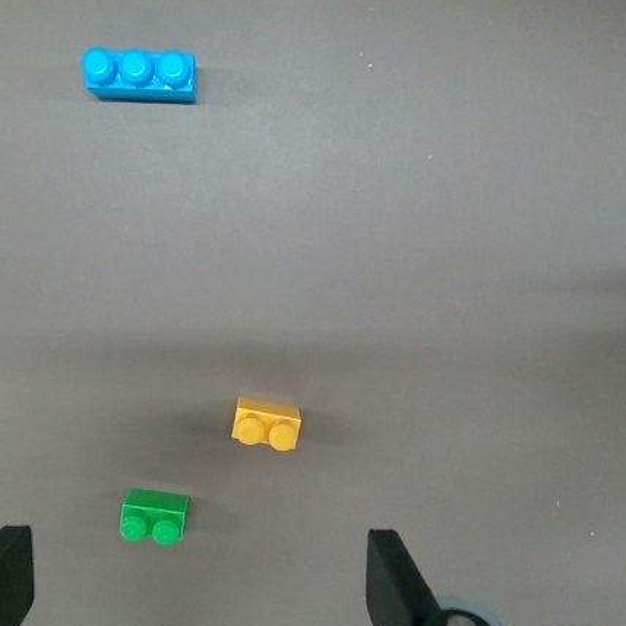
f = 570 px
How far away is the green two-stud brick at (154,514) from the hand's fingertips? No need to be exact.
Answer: 0.42 m
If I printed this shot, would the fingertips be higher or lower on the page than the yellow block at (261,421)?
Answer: lower
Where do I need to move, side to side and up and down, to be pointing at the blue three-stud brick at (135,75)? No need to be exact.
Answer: left by 0.08 m, up by 0.25 m
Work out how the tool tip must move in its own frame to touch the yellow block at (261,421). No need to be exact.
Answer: right by 0.03 m, down by 0.06 m, forward by 0.37 m
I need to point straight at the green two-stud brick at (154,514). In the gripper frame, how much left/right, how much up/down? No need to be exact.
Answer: left by 0.07 m, down by 0.16 m
